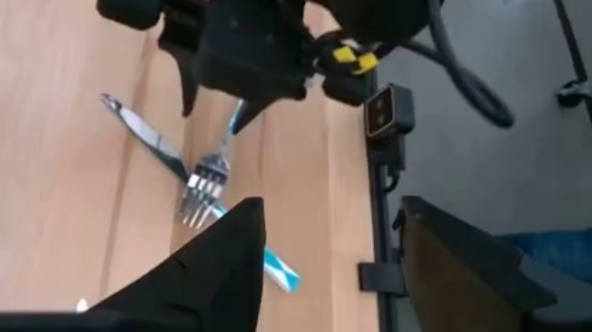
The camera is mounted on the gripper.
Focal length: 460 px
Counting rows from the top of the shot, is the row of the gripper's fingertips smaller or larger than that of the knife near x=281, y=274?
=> smaller
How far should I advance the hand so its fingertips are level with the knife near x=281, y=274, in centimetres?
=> 22.7 cm
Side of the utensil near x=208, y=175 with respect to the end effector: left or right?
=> left
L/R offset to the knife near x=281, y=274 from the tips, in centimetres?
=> 1.6 cm to the left
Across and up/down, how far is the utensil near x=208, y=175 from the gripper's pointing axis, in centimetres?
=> 7.9 cm to the left; 10.7 cm down
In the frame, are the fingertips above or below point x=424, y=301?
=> above
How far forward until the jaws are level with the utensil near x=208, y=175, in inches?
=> 10.5 in
